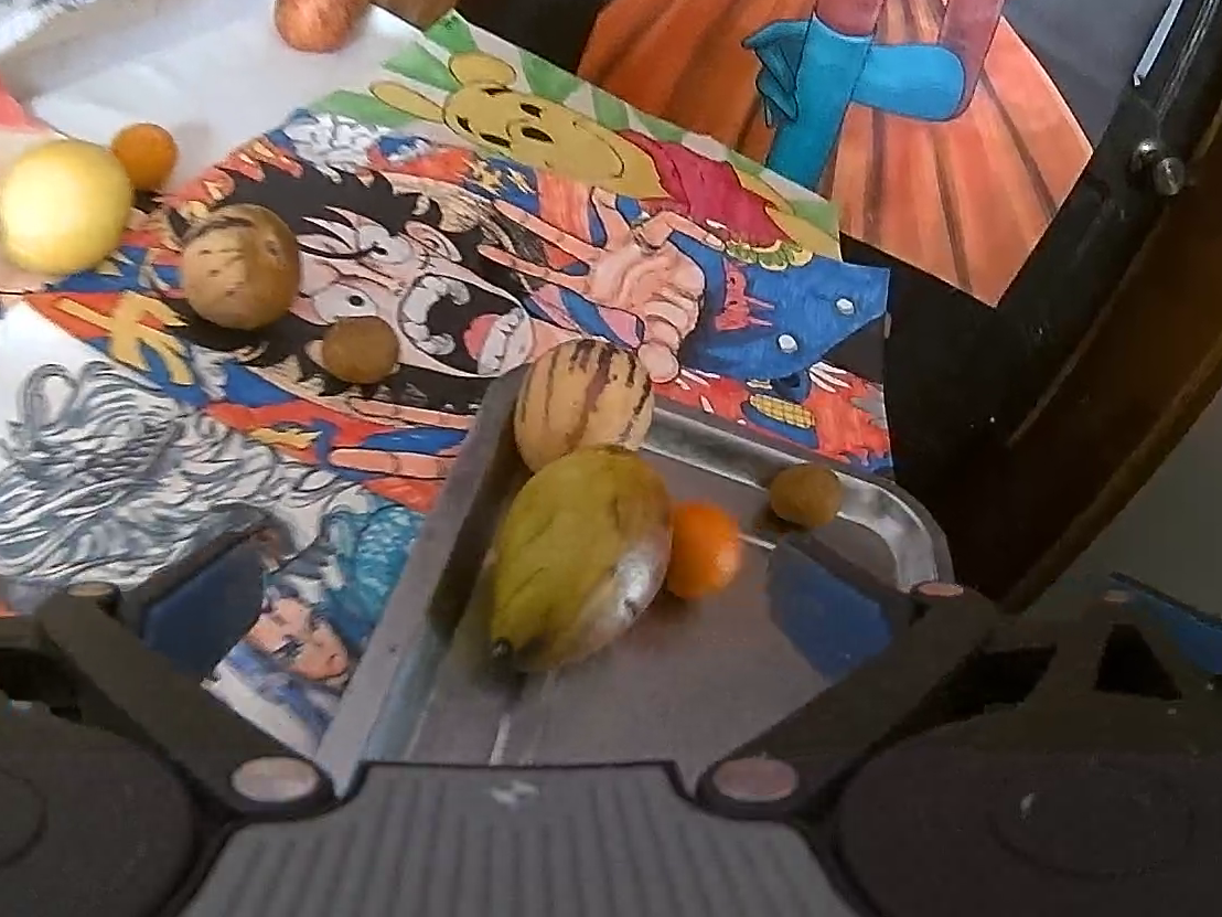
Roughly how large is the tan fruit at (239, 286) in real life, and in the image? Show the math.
Actual span ≈ 4.7 cm
Endpoints: (239, 204), (239, 332)
Span in the image = 332 - 204 = 128 px
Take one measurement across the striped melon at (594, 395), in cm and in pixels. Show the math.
Actual span ≈ 4.8 cm
Endpoints: (514, 414), (650, 383)
Span in the image = √((650 - 514)² + (414 - 383)²) = 139 px
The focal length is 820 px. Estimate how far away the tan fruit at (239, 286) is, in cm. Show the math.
Depth = focal length · actual span / span in the image = 820 · 4.7 / 128 = 30.1 cm
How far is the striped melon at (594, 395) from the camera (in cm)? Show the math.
Depth = focal length · actual span / span in the image = 820 · 4.8 / 139 = 28.3 cm
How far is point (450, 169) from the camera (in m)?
0.452
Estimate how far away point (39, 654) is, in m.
0.078
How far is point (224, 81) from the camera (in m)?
0.485
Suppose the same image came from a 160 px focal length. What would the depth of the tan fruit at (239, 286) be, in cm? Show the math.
Depth = focal length · actual span / span in the image = 160 · 4.7 / 128 = 5.9 cm
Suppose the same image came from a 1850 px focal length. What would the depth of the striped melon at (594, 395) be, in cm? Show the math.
Depth = focal length · actual span / span in the image = 1850 · 4.8 / 139 = 63.9 cm
